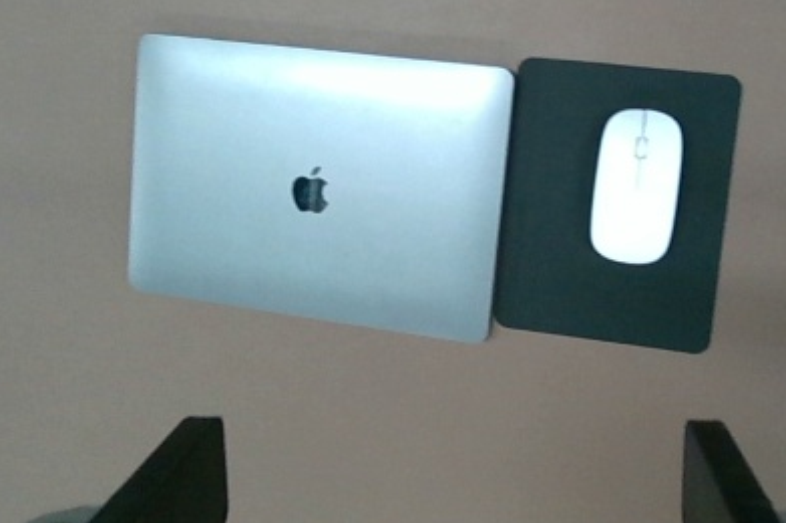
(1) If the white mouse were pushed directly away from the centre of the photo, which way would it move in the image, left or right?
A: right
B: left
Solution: A
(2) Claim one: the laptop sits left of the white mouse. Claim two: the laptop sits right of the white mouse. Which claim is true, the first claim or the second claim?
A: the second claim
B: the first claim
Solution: B
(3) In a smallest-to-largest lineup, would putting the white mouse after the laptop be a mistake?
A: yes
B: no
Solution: A
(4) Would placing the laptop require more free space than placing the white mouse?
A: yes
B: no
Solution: A
